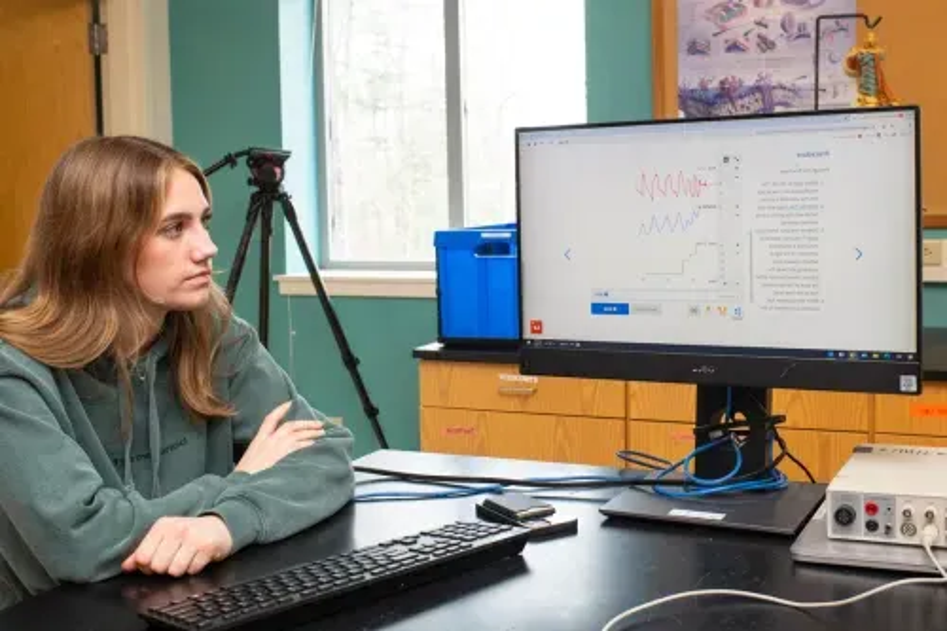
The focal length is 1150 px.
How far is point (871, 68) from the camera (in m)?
2.742
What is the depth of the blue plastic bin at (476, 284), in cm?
281.1
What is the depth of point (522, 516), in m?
1.331
